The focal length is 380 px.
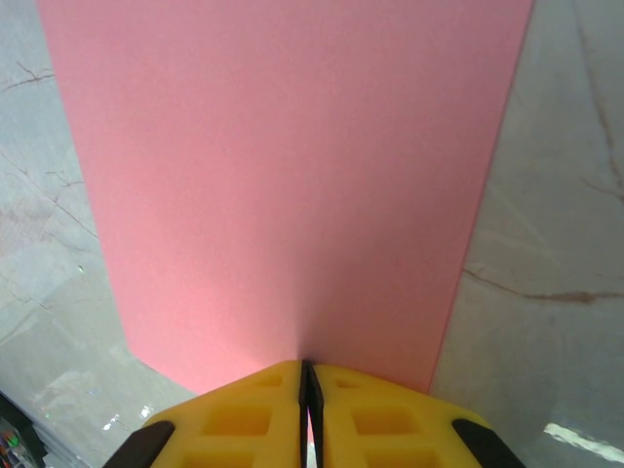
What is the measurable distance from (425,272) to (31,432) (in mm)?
390

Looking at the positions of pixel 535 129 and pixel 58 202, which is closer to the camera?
pixel 535 129

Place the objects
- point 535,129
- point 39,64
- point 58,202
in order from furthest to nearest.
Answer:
point 58,202 → point 39,64 → point 535,129

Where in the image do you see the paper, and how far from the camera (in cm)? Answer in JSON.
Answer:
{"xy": [283, 175], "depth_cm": 7.0}

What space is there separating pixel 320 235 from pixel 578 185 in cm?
4.0

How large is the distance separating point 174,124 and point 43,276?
0.12m

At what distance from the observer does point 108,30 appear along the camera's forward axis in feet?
0.25

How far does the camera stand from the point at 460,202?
5.6 cm

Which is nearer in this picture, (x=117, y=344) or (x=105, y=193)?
(x=105, y=193)

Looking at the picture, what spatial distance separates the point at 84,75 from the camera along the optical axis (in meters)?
0.09

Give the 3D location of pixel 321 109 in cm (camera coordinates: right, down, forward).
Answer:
(0.2, -2.0, 6.1)

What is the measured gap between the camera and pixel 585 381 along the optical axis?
0.189ft

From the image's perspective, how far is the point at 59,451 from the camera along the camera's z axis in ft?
1.00

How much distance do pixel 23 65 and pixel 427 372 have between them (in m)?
0.12

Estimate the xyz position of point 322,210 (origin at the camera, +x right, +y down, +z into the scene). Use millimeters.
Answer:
(3, -5, 69)

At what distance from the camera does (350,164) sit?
0.06m

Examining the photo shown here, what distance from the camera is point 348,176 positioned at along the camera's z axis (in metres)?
0.06

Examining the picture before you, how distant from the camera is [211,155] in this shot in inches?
3.03
